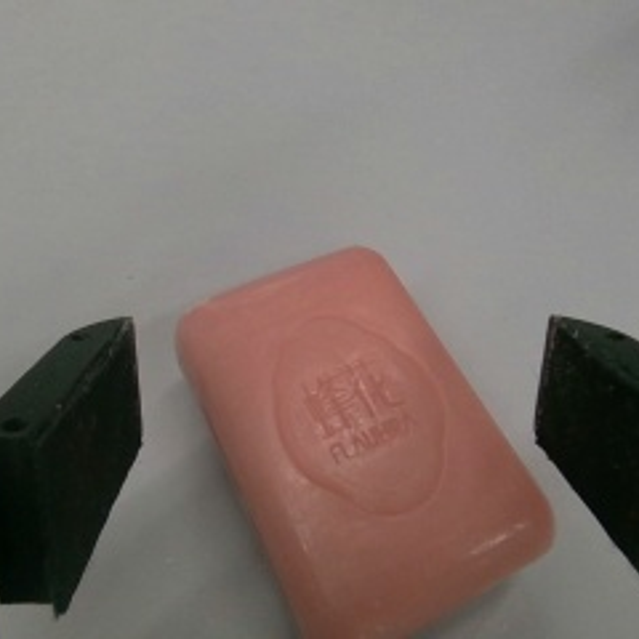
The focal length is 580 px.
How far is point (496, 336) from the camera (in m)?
0.157
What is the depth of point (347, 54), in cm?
21.3
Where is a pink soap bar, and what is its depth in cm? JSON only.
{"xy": [398, 512], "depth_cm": 10.5}
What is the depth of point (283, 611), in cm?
12.2
